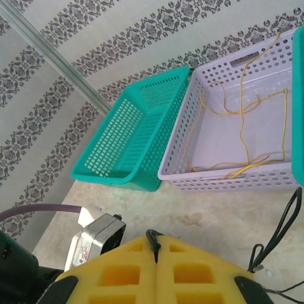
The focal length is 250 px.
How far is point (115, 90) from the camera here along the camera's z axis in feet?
3.06

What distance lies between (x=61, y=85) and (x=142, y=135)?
39.3 cm

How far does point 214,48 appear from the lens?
63.7 centimetres

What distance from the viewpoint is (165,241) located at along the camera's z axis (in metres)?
0.09

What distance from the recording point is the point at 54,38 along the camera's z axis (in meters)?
0.83

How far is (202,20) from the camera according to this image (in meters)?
0.59

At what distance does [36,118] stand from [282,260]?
80.5 cm

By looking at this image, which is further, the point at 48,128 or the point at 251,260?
the point at 48,128

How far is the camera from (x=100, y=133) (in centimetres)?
72.0

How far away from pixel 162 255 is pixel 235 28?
623 mm

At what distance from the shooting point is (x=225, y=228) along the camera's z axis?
41.4cm

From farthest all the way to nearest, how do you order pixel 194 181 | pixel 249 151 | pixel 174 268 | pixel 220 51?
pixel 220 51 → pixel 249 151 → pixel 194 181 → pixel 174 268

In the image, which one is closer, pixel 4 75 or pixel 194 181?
pixel 194 181

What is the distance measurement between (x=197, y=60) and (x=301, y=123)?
43.0 cm

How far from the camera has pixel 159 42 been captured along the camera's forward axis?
688 mm

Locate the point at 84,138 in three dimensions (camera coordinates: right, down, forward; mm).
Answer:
(-261, -50, 970)

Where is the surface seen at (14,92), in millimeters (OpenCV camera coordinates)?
(-438, -190, 795)

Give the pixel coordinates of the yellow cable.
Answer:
(282, 126)
